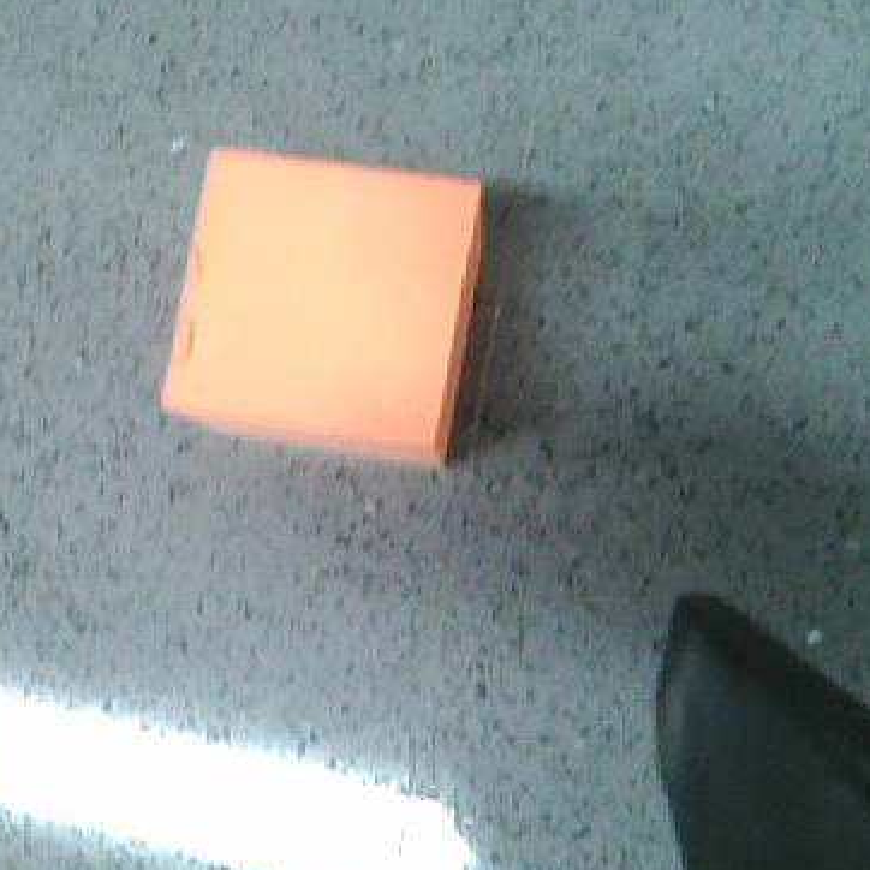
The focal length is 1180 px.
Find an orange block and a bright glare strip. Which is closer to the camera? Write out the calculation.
Orange block: at (325, 306), depth ≈ 25.2 cm
Bright glare strip: at (229, 796), depth ≈ 29.8 cm
Compare the depths: 25.2 < 29.8
Closer: orange block
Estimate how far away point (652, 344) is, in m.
0.303
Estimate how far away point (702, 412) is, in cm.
29.9
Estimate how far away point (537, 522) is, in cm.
29.9
